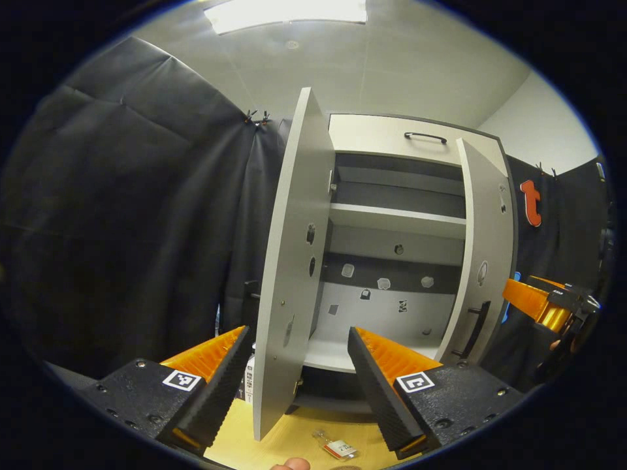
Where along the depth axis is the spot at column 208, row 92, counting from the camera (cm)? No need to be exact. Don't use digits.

fifty-six centimetres

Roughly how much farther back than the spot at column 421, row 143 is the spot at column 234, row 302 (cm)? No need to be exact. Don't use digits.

thirty-eight centimetres

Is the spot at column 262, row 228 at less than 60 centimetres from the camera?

no

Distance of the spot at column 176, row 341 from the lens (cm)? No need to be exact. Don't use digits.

fifty-two centimetres

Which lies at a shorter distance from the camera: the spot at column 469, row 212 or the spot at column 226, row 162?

the spot at column 469, row 212

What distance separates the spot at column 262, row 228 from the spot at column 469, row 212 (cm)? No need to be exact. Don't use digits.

seventy-seven centimetres

